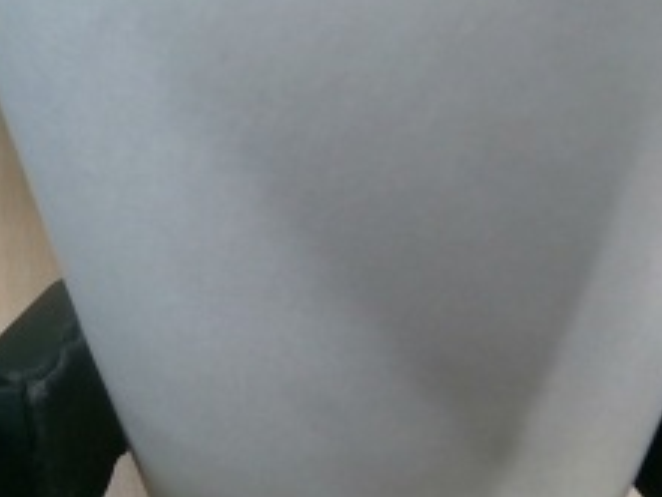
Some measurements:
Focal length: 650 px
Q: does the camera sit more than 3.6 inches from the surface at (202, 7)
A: no
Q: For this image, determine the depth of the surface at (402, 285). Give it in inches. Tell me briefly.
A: Maybe 1.9 inches.
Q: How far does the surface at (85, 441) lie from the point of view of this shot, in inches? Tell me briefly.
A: Close to 3.0 inches.
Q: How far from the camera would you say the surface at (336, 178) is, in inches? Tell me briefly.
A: It's 1.7 inches away.
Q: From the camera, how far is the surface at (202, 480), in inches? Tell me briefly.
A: 2.6 inches from the camera.
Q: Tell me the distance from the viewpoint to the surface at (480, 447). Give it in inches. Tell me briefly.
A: That's 2.2 inches.
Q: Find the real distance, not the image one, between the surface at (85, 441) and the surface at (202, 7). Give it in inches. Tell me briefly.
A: 2.2 inches or so.
